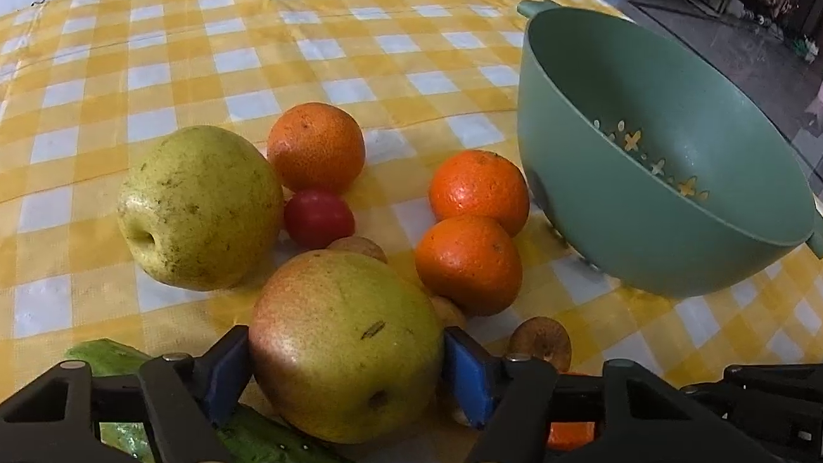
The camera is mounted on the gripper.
To get the cucumber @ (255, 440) more centred, should the arm rotate the camera a bit left?
yes
Someone told to hand over the right one of the cucumber and the mandarin @ (477, 182), as seen in this photo, gives the cucumber. Was that wrong?
yes
With equal real widths, which would appear wider in the image: the mandarin @ (477, 182) or the cucumber?
the cucumber
Sweeping a ruler's edge top-to-bottom across the picture, which object does it meet first, the cucumber or the mandarin @ (477, 182)?
the mandarin
